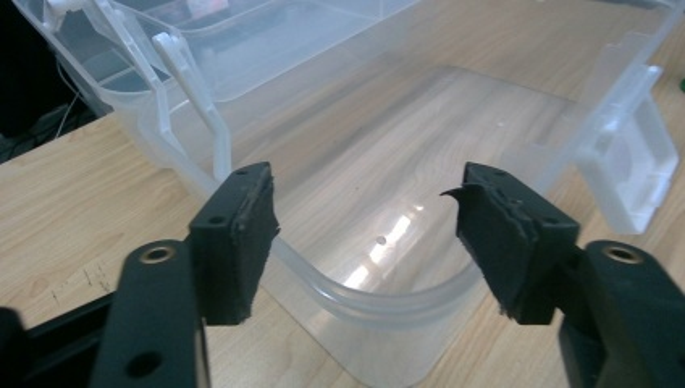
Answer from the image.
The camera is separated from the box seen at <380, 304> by 20.4 cm.
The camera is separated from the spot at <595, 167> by 15.9 cm.
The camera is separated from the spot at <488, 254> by 9.1 cm.
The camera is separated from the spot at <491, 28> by 44.9 cm.
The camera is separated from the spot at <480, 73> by 37.2 cm.
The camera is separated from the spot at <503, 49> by 40.7 cm.
